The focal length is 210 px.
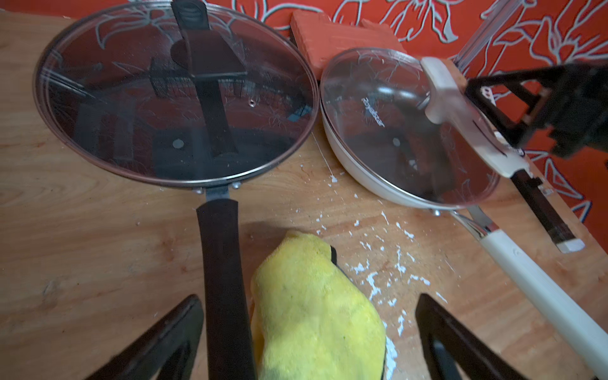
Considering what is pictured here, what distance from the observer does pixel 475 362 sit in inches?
2.42

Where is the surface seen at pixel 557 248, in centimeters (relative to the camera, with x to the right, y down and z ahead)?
(48.1, 11.7, 40.8)

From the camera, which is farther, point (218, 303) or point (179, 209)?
point (179, 209)

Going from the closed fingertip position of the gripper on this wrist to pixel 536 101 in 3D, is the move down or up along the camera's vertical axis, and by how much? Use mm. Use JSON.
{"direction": "up", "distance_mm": 123}

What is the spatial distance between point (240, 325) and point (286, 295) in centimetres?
4.9

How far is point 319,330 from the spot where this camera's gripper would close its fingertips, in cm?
12.4

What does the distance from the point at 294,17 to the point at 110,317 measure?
1.854 ft

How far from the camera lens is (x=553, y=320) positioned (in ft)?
0.704

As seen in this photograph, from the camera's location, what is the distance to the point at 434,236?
13.82 inches

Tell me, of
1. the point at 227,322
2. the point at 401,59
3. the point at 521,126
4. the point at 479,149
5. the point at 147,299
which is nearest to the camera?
the point at 227,322

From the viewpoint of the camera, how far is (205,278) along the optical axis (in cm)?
16.0

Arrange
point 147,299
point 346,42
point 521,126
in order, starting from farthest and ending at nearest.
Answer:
point 346,42, point 147,299, point 521,126

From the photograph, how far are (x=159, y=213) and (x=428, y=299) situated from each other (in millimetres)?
296

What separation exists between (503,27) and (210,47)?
86.1 centimetres

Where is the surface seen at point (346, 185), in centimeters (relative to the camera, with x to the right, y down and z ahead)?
(6.6, 0.3, 35.7)

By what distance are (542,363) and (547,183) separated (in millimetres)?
403

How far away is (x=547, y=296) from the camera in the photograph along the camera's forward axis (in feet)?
0.724

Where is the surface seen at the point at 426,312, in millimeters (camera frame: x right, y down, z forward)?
(47, 48, 84)

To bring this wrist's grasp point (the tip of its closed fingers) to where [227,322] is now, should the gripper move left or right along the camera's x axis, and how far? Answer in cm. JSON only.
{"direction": "left", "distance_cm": 5.5}

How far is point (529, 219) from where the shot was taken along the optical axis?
428mm

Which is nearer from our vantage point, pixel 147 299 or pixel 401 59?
pixel 147 299

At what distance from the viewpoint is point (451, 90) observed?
28.0cm

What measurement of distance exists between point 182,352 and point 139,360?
2.1 cm

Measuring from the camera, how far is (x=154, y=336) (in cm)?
7.2

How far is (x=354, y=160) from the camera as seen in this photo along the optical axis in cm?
26.9

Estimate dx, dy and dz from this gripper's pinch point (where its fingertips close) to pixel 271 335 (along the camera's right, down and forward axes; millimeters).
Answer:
(-30, 65, 78)

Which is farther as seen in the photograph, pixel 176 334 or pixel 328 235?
pixel 328 235
